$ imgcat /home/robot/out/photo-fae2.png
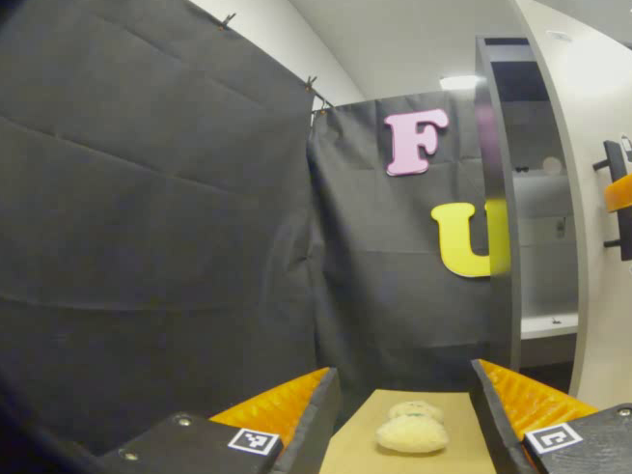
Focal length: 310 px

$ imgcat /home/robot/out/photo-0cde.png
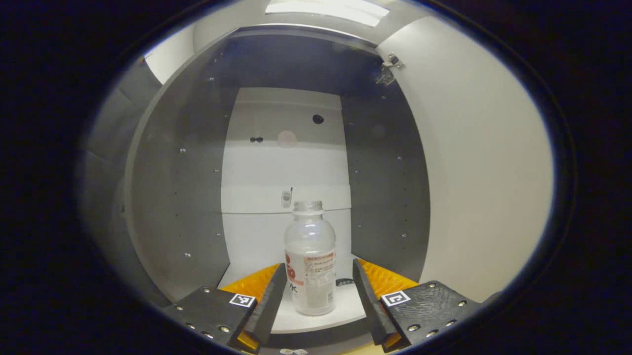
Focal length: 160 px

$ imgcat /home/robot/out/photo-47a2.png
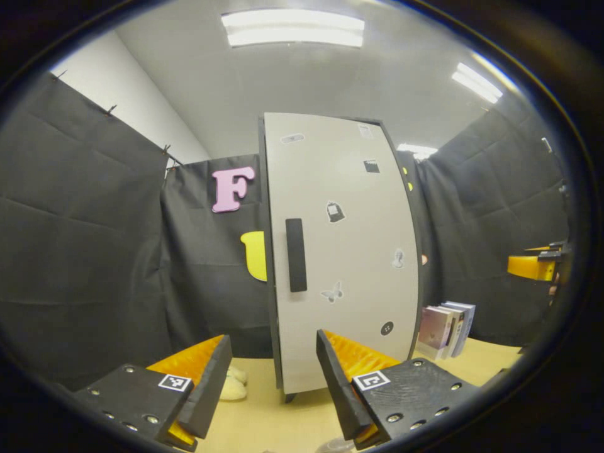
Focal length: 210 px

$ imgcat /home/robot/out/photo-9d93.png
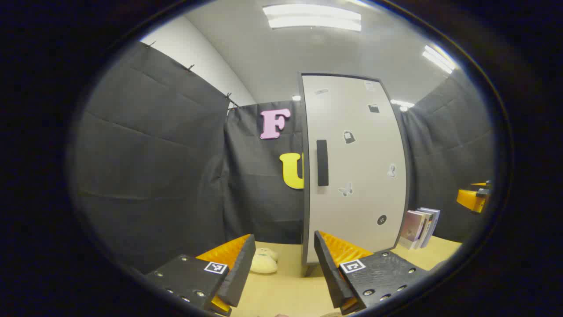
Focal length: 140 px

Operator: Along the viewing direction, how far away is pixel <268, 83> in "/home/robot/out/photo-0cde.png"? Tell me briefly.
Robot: Roughly 41.7 centimetres.
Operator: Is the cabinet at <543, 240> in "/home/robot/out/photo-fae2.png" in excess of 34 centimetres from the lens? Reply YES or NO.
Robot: YES
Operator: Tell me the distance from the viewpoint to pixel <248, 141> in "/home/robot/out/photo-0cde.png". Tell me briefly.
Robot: That's 38.7 centimetres.
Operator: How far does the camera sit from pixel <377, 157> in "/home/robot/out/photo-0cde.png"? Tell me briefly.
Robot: Somewhere near 32.8 centimetres.
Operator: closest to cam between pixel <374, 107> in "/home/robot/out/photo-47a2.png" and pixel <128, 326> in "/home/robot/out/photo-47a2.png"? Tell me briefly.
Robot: Going with pixel <128, 326> in "/home/robot/out/photo-47a2.png".
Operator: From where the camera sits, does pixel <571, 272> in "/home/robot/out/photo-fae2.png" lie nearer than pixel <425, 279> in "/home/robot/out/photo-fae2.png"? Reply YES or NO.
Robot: YES
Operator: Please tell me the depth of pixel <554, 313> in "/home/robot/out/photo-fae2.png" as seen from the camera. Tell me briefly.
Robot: The depth is 56.6 centimetres.
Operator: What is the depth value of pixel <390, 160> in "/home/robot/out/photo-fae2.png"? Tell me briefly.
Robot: 126.4 centimetres from the camera.
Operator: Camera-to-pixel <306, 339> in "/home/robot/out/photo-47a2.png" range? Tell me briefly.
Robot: Its depth is about 40.5 centimetres.
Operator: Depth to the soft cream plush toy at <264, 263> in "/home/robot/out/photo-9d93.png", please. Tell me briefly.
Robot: The camera is 44.5 centimetres from the soft cream plush toy at <264, 263> in "/home/robot/out/photo-9d93.png".
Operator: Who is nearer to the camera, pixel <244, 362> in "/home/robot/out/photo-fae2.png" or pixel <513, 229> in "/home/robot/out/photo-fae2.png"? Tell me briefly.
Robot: That would be pixel <513, 229> in "/home/robot/out/photo-fae2.png".
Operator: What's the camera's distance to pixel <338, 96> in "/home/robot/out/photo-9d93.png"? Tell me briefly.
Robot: 48.2 centimetres from the camera.
